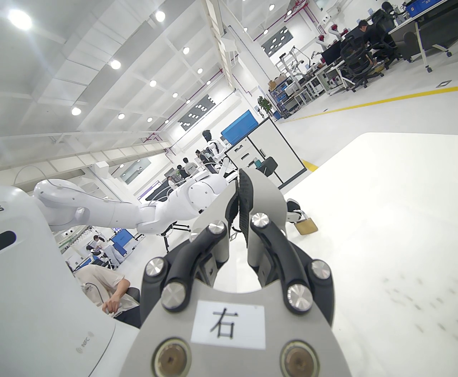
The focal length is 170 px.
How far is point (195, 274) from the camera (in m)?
0.069
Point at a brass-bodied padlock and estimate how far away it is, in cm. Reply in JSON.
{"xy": [306, 225], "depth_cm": 39.3}
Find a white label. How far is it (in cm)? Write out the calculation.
Position in the image: (220, 323)
Endpoints: (193, 321), (264, 328)
Span in the image = √((264 - 193)² + (328 - 321)²) = 71 px
Physical span ≈ 2.1 cm
Depth = focal length × physical span / span in the image = 170 × 2.1 / 71 = 5.0 cm
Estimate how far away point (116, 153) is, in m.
5.432
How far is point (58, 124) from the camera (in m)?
3.437
